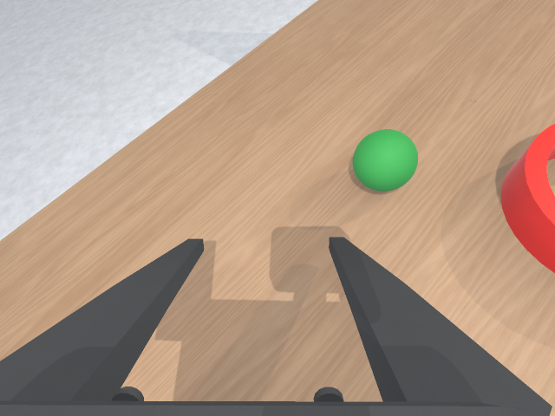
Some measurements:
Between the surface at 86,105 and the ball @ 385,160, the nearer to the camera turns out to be the ball @ 385,160.
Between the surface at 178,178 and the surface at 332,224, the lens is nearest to the surface at 332,224.
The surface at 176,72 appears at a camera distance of 59.6 inches.
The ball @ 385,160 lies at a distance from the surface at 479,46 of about 6.3 inches.
